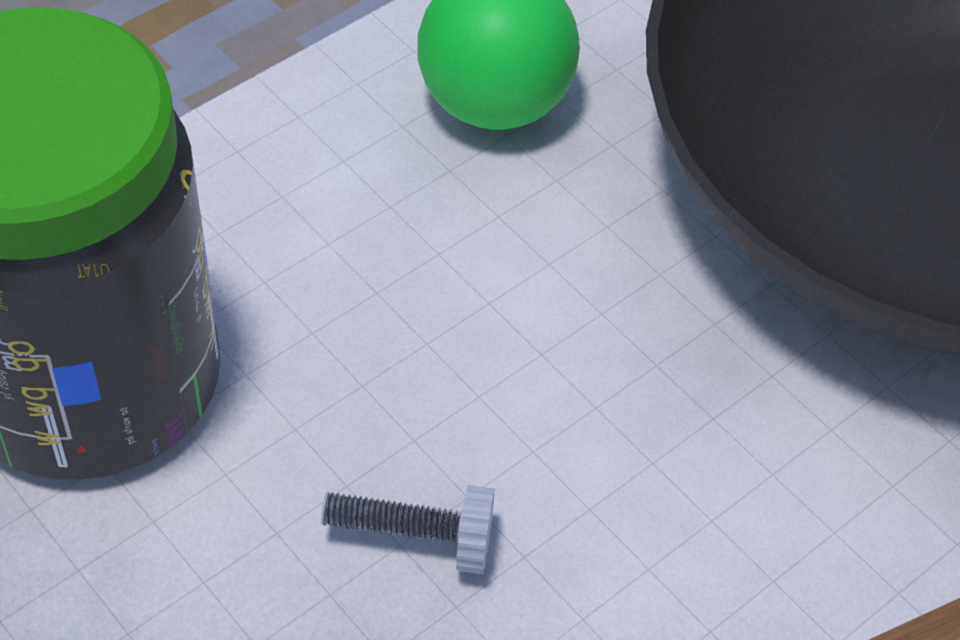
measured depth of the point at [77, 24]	369 millimetres.
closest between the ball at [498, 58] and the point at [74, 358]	The point at [74, 358].
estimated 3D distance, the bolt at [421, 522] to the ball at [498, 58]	124 millimetres.
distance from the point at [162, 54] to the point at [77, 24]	1315 millimetres.
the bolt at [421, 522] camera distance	400 millimetres.
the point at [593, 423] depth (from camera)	431 millimetres.
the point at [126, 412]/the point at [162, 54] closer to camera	The point at [126, 412].
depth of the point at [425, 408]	432 millimetres.
